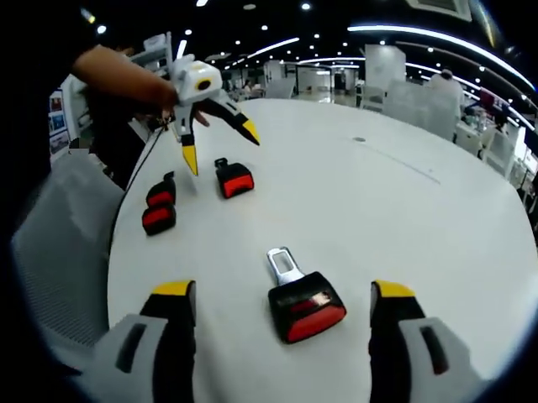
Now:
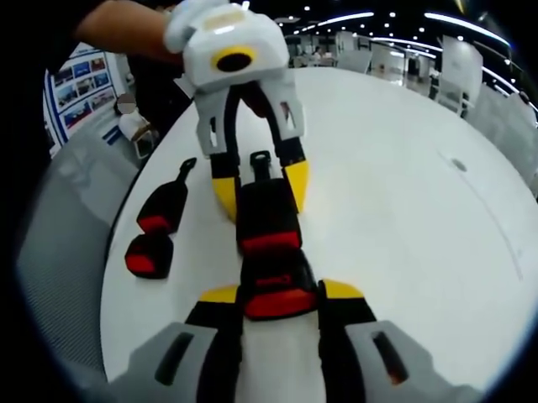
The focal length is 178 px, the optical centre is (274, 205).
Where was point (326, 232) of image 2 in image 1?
[267, 181]
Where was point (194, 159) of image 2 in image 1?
[172, 172]
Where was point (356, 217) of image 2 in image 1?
[283, 173]
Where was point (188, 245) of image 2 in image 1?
[186, 207]
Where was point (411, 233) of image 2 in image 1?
[319, 173]
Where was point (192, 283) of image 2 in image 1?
[194, 221]
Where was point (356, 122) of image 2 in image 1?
[280, 134]
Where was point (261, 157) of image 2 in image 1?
[221, 161]
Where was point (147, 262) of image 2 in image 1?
[163, 212]
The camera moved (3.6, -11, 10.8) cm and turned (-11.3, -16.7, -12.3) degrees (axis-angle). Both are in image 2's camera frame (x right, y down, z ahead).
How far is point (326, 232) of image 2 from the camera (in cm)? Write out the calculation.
Match in image 1: (267, 181)
Lens distortion: small
With the camera's turn undone = (267, 181) rotated by (11.3, 16.7, 12.3) degrees = (330, 147)
Parallax in y = 147 − 232 = -85 px
Pixels from centre = 147 − 205 = -58 px
Depth = (focal length × move down − pixels from centre × move ahead) ÷ parallax = (178 × (-11) − (-58) × 10.8) ÷ (-85) = (-1958 − (-626.4)) ÷ (-85) = -1331.6 ÷ (-85) = 15.7 cm
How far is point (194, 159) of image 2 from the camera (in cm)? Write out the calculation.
Match in image 1: (172, 172)
Lens distortion: too large to triangulate
Estimated depth ≈ 27.0 cm
